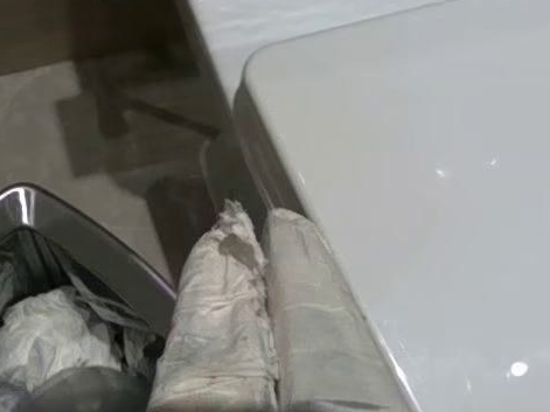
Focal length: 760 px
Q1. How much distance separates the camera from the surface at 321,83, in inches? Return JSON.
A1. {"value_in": 17.9}

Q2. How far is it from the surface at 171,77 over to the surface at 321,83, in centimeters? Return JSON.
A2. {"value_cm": 59.3}

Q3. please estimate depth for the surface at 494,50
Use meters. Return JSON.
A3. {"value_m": 0.474}

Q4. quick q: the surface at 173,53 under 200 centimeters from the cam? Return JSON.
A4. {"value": true}

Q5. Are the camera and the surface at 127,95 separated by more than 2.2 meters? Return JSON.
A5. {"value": false}

